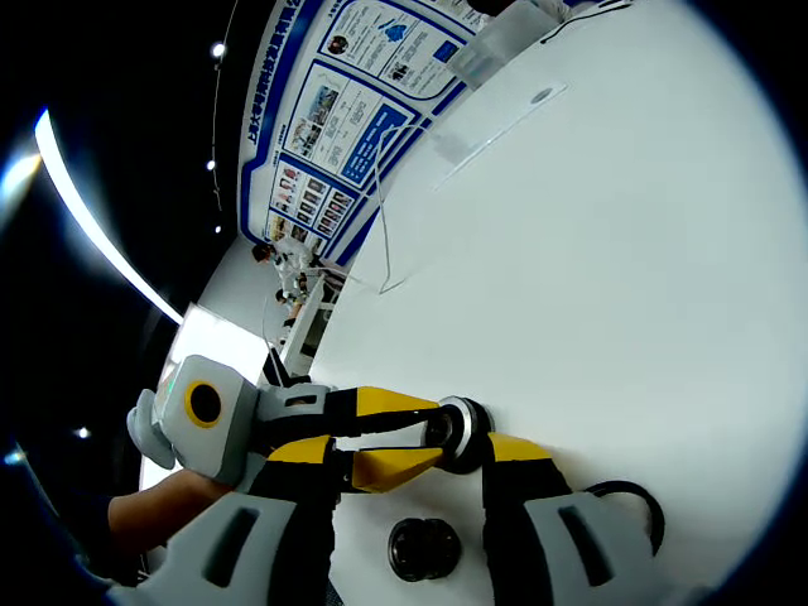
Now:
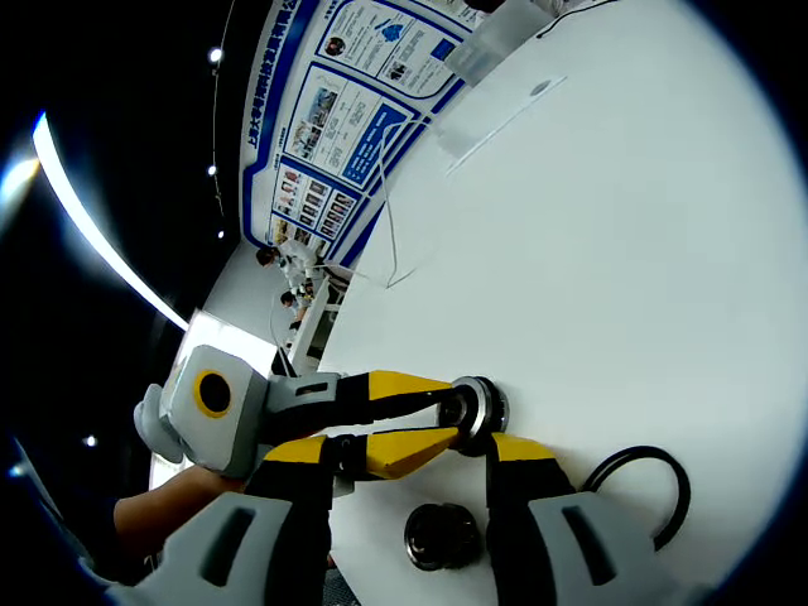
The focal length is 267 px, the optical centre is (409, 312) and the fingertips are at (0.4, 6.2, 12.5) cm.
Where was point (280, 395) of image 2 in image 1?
[270, 405]
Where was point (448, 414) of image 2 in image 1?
[434, 433]
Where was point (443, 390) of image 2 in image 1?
[430, 409]
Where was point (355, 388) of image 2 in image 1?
[343, 403]
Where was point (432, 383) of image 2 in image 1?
[419, 402]
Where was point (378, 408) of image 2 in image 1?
[365, 423]
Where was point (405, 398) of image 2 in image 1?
[392, 415]
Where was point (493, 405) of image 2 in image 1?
[479, 427]
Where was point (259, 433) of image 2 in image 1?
[249, 442]
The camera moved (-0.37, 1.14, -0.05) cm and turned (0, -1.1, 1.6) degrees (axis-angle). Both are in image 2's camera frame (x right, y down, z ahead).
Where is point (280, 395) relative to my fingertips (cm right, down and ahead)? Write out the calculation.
Same point in image 1: (270, 405)
Lens distortion: too large to triangulate
Depth ≈ 15.8 cm
Right of the camera ≈ -8.6 cm
Down from the camera ≈ 5.5 cm
From the fingertips = (right, down, depth) - fingertips = (-8.6, 5.5, 15.8) - (0.4, 6.2, 12.5) = (-9.0, -0.7, 3.3) cm
If I closed now, would that point be between the fingertips? no
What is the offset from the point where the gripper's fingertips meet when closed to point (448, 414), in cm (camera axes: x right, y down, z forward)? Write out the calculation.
Same point in image 1: (434, 433)
Lens distortion: too large to triangulate
Depth ≈ 13.5 cm
Right of the camera ≈ 2.1 cm
Down from the camera ≈ 5.5 cm
From the fingertips = (right, down, depth) - fingertips = (2.1, 5.5, 13.5) - (0.4, 6.2, 12.5) = (1.7, -0.7, 1.0) cm
If I closed now, would that point be between the fingertips? maybe
